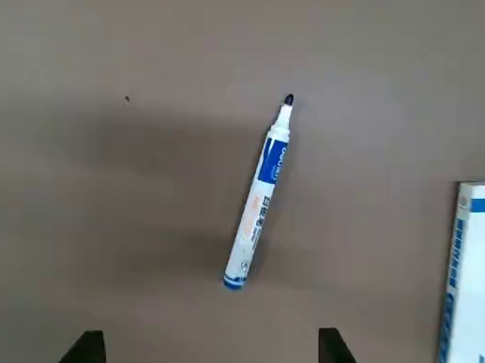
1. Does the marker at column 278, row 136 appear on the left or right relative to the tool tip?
Pretty sure it's right.
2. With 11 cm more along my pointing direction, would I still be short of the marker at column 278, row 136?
No.
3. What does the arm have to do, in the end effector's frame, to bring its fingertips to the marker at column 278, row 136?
The gripper should go 3.6 cm to the right, 8.9 cm up and 8.9 cm forward.
